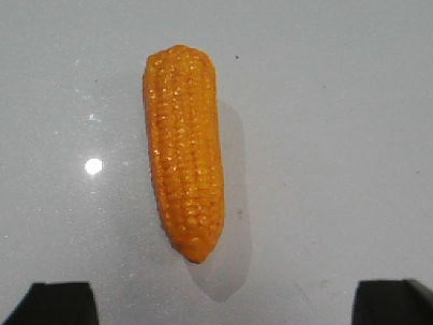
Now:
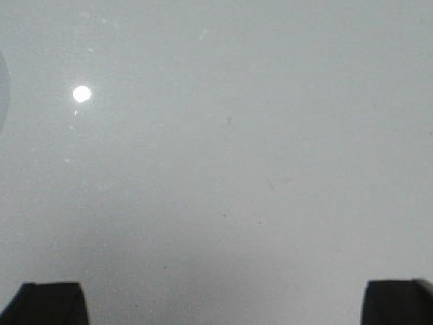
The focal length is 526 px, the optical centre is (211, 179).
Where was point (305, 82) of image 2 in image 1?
[325, 152]
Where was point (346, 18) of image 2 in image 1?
[361, 68]
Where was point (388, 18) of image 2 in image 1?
[411, 60]
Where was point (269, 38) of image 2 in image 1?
[272, 104]
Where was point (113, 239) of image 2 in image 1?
out of view
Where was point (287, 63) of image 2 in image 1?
[299, 132]
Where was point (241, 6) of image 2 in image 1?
[234, 73]
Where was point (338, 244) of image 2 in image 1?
out of view
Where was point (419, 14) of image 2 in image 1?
out of view
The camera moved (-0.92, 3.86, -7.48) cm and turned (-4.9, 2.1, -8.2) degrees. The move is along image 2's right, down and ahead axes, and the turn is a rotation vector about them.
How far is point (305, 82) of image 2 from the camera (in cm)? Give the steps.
In image 1: (325, 152)
Lens distortion: small
With the camera's turn undone = (325, 152) rotated by (4.9, -2.1, 8.2) degrees = (312, 122)
Parallax in y = 122 - 82 = 40 px
Pixels from centre = 122 - 179 = -57 px
Depth = (focal length × move down - pixels from centre × move ahead) / parallax = (526 × 3.86 - (-57) × (-7.48)) / 40 = (2030.36 - 426.36) / 40 = 1604 / 40 = 40.1 cm
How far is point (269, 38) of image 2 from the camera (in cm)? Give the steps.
In image 1: (272, 104)
Lens distortion: small
With the camera's turn undone = (272, 104) rotated by (4.9, -2.1, 8.2) degrees = (267, 66)
Parallax in y = 66 - 38 = 28 px
Pixels from centre = 66 - 179 = -113 px
Depth = (focal length × move down - pixels from centre × move ahead) / parallax = (526 × 3.86 - (-113) × (-7.48)) / 28 = (2030.36 - 845.24) / 28 = 1185.12 / 28 = 42.3 cm
